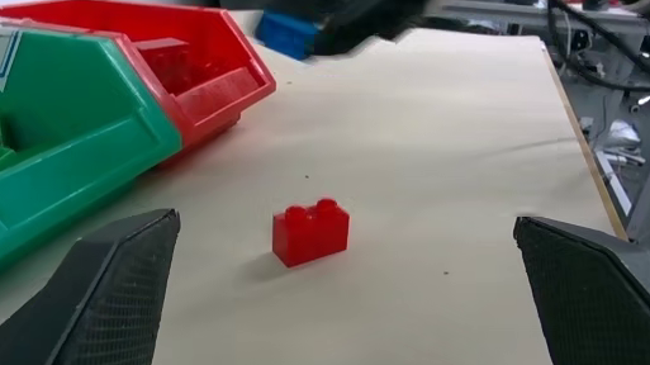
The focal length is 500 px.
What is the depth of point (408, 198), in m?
0.28
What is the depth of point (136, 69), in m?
0.27
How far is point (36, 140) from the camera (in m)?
0.29
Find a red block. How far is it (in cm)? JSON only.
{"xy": [307, 233], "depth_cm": 22.2}
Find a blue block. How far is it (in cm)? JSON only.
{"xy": [284, 34], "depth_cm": 27.6}
